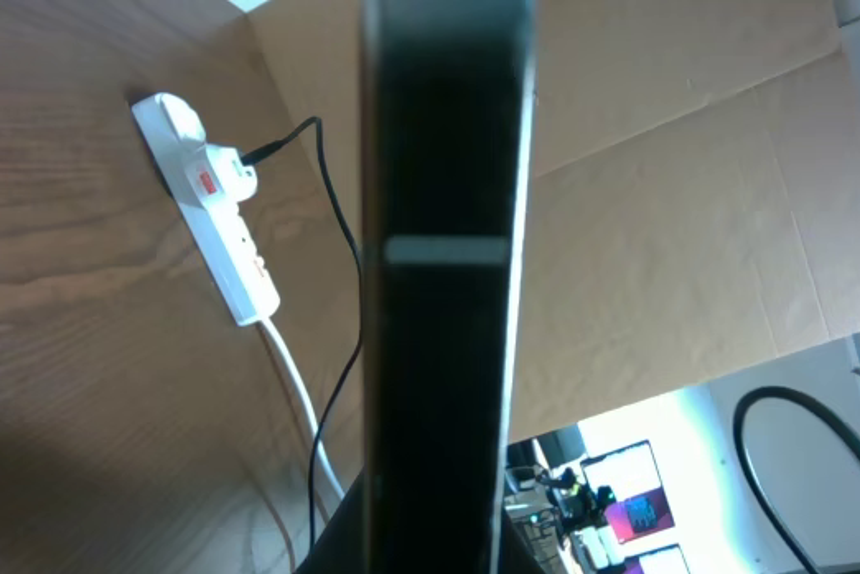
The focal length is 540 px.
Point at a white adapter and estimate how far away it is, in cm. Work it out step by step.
Pixel: (213, 182)
Edge pixels: (168, 94), (276, 308)
Size in the image = sqrt((276 - 168)^2 + (308 - 94)^2) = 240 px
Physical size: about 20.2 cm
Depth = focal length * physical size / size in the image = 540 * 20.2 / 240 = 45.5 cm
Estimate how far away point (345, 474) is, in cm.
56.7
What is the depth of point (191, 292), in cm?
42.5
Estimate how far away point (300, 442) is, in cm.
50.6
